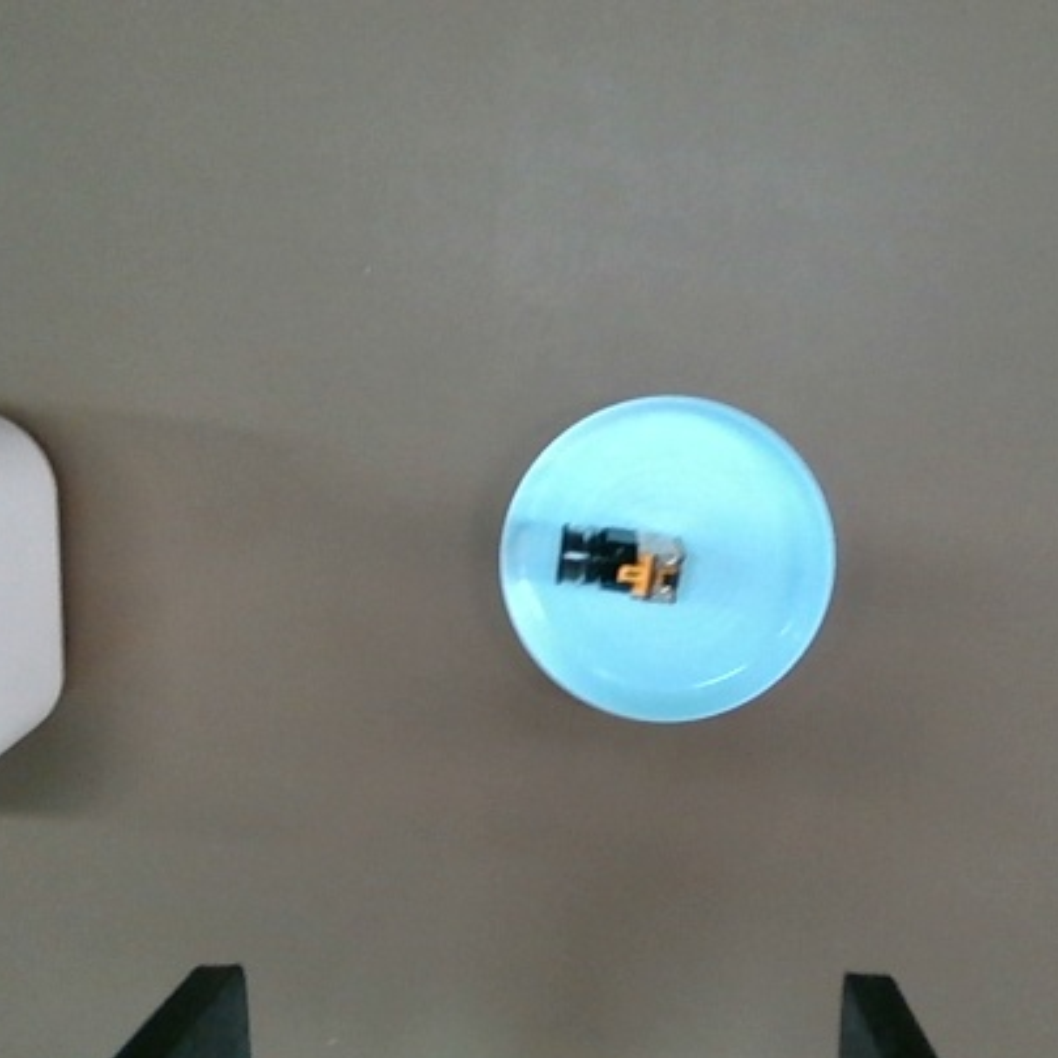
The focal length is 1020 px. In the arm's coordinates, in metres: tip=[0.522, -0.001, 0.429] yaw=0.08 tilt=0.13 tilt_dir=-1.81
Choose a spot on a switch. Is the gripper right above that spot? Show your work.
Switch: pixel (633, 562)
Where the gripper would land: (623, 564)
Gap right in the picture ≈ 0.005 m
Gap up in the picture ≈ 0.001 m
Picture right, in the arm's axes = (cos(yaw), sin(yaw)) = (cos(0.08), sin(0.08)) = (0.997, 0.080)
Picture up, in the arm's axes = (-sin(yaw), cos(yaw)) = (-0.080, 0.997)
Move = gap right × picture right + gap up × picture up = 0.005 × (0.997, 0.080) + 0.001 × (-0.080, 0.997) = (0.005, 0.001) m
Goal = tip + move = (0.522, -0.001) + (0.005, 0.001) = (0.527, 0.000) m
Length of the move = √(0.005² + 0.001²) = 0.005 m
Lined up (within 0.02 m)? 0.005 < 0.02, so yes
